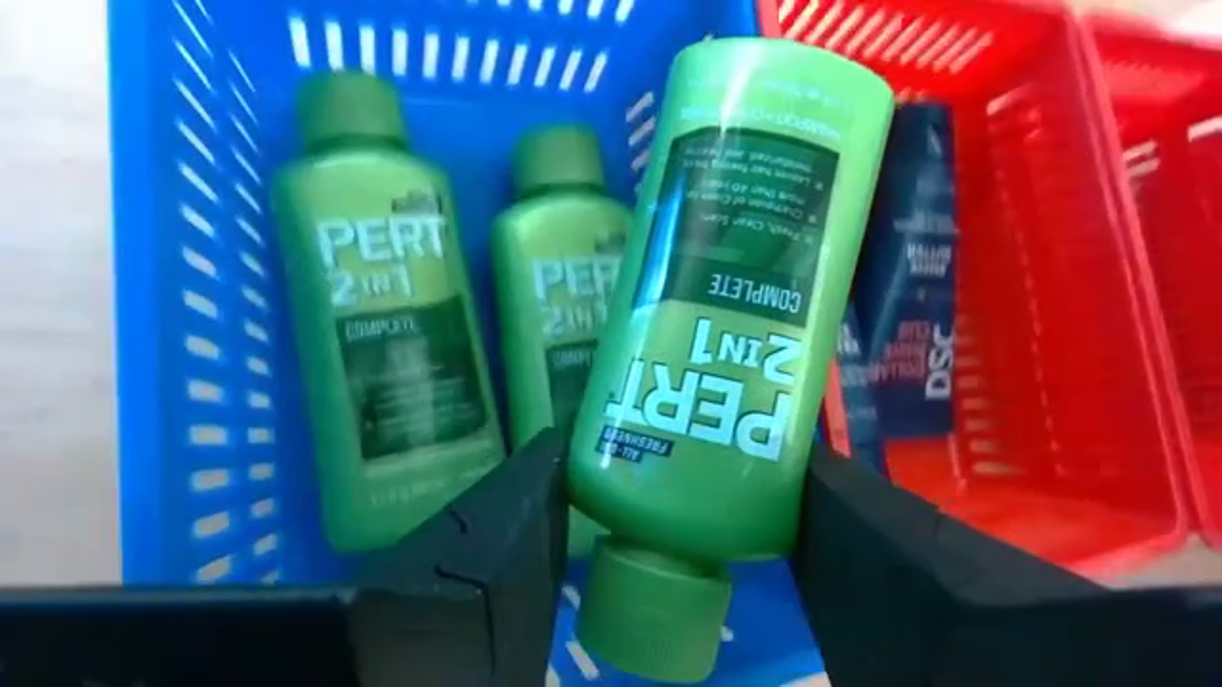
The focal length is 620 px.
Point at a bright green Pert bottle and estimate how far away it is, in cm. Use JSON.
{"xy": [736, 325], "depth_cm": 8.7}
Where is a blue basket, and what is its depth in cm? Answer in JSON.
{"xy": [191, 285], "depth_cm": 9.4}
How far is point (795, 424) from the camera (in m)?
0.087
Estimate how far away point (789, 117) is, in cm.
8.9
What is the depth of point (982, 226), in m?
0.197
